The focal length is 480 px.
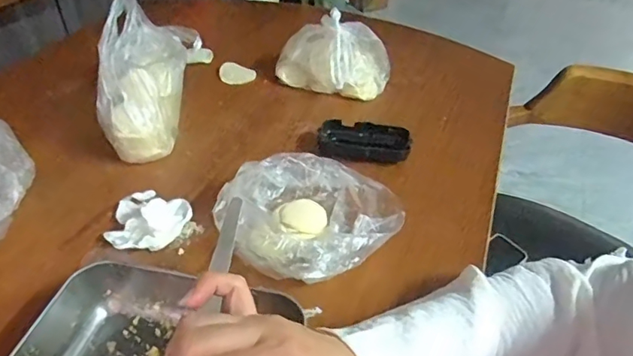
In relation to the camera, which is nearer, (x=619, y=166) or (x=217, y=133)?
(x=217, y=133)

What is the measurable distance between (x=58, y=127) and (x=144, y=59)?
386 millimetres

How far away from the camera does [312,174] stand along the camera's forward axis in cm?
52.8

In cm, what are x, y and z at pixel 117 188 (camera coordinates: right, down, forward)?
(-22.5, 1.2, 54.3)

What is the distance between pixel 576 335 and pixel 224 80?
1.847 ft

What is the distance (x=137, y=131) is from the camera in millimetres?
544

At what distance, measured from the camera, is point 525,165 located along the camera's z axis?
76.45 inches

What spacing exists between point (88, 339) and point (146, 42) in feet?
1.324

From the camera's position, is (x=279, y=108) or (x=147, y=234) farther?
(x=279, y=108)

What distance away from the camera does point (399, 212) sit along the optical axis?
517 millimetres

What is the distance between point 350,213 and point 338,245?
77 millimetres

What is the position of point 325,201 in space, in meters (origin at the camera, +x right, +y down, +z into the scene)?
(0.009, 0.026, 0.523)

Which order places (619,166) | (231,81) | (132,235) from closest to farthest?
(132,235) → (231,81) → (619,166)

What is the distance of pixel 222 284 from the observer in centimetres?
28.9

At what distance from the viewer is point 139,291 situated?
40.5 centimetres

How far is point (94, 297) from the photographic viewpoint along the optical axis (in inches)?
15.68

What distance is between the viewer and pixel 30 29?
846 millimetres

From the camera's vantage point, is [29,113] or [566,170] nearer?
[29,113]

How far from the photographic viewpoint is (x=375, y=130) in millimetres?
600

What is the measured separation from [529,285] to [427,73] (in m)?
0.459

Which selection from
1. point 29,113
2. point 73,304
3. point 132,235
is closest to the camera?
point 73,304

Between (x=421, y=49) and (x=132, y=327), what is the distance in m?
0.624

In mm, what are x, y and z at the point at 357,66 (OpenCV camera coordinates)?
(60, -163, 699)
